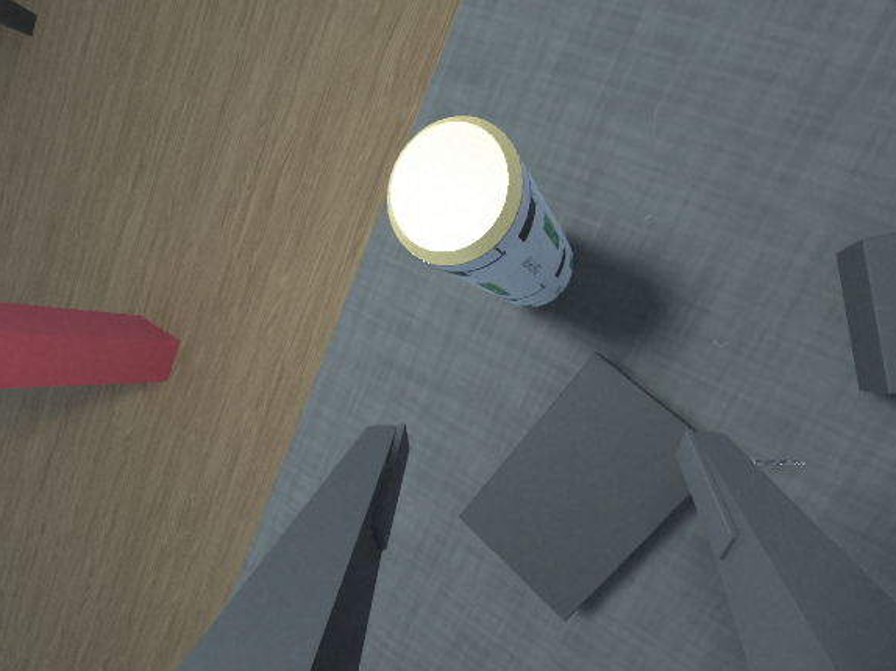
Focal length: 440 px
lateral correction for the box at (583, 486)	right
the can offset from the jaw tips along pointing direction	80mm
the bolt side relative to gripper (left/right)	right
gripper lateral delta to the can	left by 19mm
